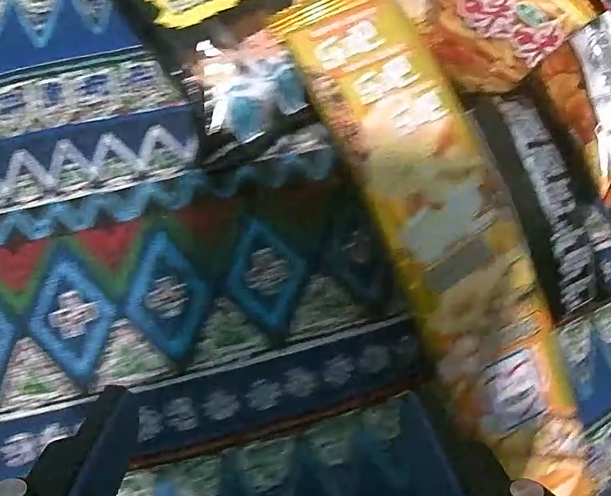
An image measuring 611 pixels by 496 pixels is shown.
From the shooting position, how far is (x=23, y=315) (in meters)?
0.144

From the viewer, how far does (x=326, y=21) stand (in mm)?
150

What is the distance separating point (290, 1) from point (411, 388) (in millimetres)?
151

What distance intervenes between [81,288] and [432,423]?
0.121 m

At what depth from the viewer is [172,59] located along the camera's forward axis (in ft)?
0.526

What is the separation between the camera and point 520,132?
0.175 metres

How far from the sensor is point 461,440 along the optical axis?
0.090m

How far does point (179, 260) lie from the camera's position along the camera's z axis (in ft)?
0.544

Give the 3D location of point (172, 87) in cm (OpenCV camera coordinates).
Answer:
(-5.2, -6.4, 18.1)

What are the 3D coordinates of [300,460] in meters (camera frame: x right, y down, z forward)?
(-0.001, 0.073, 0.156)

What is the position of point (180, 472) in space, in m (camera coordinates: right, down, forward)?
(-0.041, 0.075, 0.145)

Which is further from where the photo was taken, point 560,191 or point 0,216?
point 560,191

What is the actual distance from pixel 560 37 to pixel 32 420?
23.4cm

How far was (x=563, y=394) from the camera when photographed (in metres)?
0.134

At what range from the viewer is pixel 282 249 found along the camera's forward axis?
0.177 meters

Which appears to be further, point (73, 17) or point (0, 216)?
point (73, 17)

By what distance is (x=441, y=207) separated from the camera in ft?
0.461

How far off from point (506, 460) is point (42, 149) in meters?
0.195

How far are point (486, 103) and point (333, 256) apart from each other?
8.6 centimetres

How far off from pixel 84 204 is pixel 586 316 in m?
0.217
